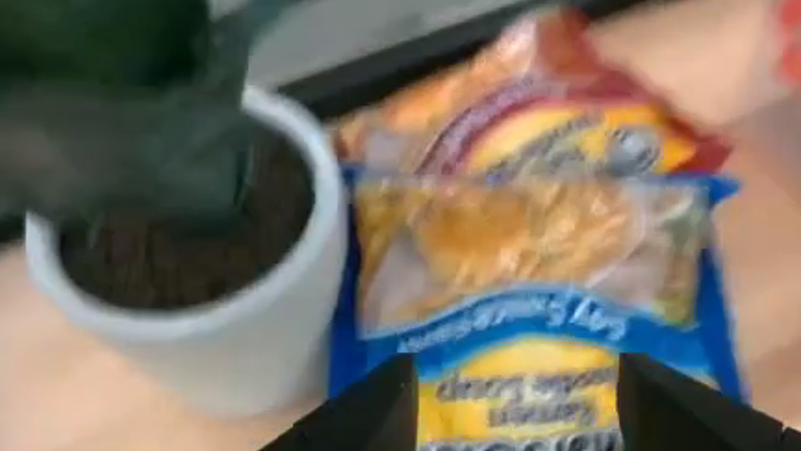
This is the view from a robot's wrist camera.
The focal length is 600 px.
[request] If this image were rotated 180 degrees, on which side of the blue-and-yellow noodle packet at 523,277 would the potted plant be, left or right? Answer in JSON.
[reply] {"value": "right"}
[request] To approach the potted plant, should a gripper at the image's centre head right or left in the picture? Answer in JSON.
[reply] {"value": "left"}
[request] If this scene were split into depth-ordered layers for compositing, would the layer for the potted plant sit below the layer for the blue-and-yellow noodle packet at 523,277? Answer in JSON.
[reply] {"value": "no"}
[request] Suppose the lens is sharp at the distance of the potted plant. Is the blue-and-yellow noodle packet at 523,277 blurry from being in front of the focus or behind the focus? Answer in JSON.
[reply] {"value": "behind the focus"}
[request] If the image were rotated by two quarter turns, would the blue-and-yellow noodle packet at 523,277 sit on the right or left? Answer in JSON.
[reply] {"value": "left"}
